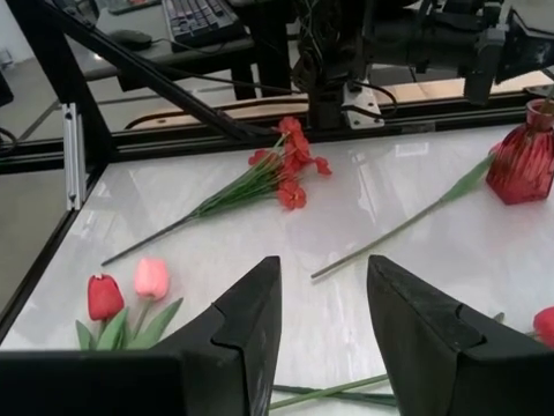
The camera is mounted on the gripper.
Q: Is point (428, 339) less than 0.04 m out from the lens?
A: no
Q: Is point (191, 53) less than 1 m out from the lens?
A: yes
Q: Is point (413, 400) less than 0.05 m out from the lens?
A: no
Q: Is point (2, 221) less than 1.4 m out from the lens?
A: no
